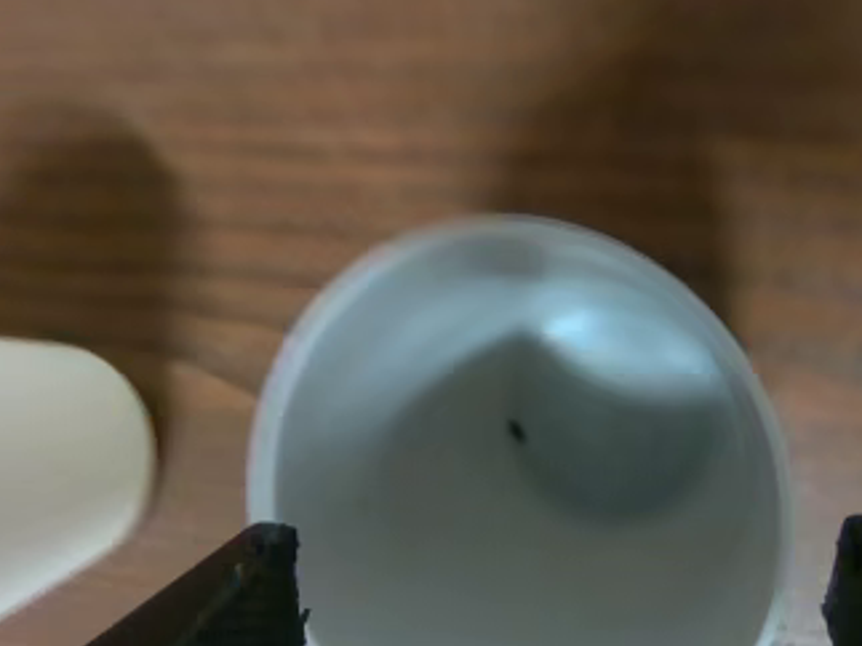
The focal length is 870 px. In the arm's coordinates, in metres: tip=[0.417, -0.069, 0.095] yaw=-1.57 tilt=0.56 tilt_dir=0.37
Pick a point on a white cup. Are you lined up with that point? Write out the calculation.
White cup: at (519, 465)
Spot straight below the gripper: (640, 440)
Offset right in the image ≈ -0.027 m
Offset up in the image ≈ -0.006 m
Image right, in the arm's axes = (cos(yaw), sin(yaw)) = (cos(-1.57), sin(-1.57)) = (0.001, -1.000)
Image up, in the arm's axes = (-sin(yaw), cos(yaw)) = (1.000, 0.001)
Move = offset right × image right + offset up × image up = -0.027 × (0.001, -1.000) + (-0.006) × (1.000, 0.001) = (-0.006, 0.027) m
Target = tip + move = (0.417, -0.069) + (-0.006, 0.027) = (0.411, -0.042) m
Length of the move = √((-0.006)² + 0.027²) = 0.028 m
Lined up (within 0.02 m)? 0.028 ≥ 0.02, so no
